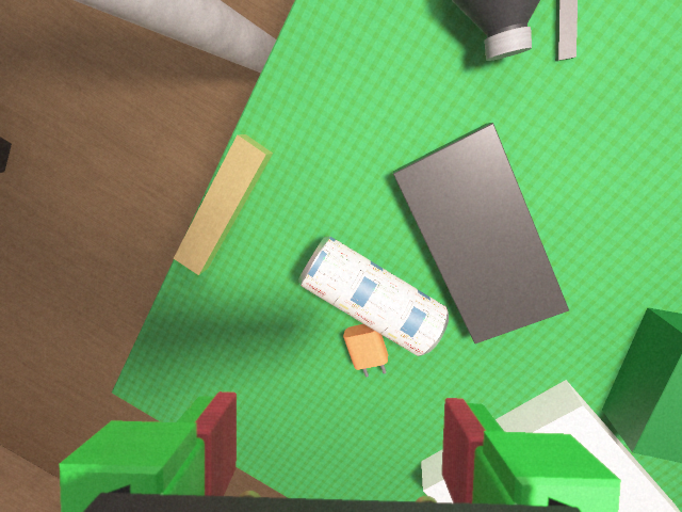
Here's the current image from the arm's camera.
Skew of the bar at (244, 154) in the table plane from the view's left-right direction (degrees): 57
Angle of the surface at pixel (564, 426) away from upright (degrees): 90
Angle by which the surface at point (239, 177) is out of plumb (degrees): 90
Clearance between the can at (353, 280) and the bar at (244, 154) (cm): 8
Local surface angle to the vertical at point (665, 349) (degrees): 0
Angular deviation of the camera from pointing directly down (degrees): 20
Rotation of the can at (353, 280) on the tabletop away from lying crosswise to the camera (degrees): 30
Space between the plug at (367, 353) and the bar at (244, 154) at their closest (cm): 15
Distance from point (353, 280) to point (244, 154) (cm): 15
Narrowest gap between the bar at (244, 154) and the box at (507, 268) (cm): 11
